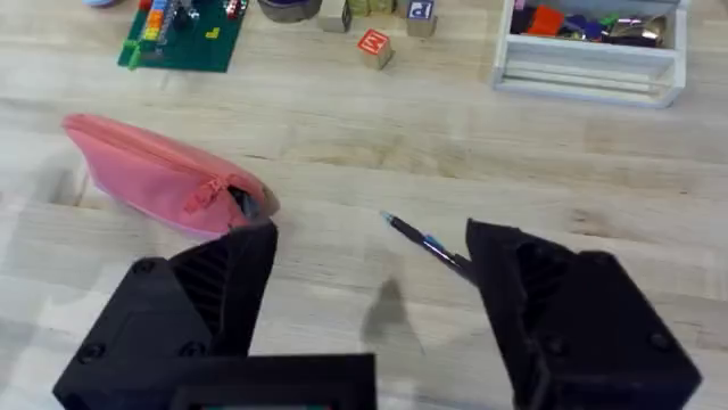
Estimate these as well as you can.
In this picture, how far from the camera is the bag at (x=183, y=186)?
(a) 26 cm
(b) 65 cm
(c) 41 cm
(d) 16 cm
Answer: c
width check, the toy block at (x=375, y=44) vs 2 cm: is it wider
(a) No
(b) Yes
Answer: b
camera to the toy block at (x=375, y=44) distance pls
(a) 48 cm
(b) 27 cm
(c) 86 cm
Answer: a
